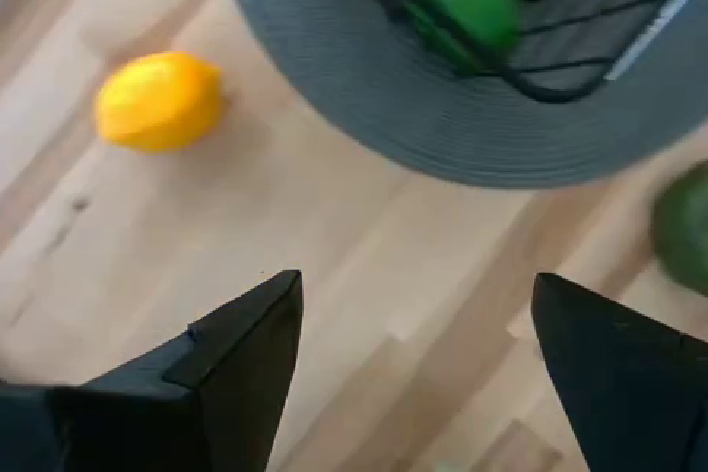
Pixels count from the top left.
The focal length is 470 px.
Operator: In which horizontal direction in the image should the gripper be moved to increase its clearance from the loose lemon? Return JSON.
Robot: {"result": "right"}
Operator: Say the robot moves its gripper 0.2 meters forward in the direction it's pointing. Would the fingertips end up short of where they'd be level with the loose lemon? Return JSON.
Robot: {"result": false}
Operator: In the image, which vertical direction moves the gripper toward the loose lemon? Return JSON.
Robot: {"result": "up"}
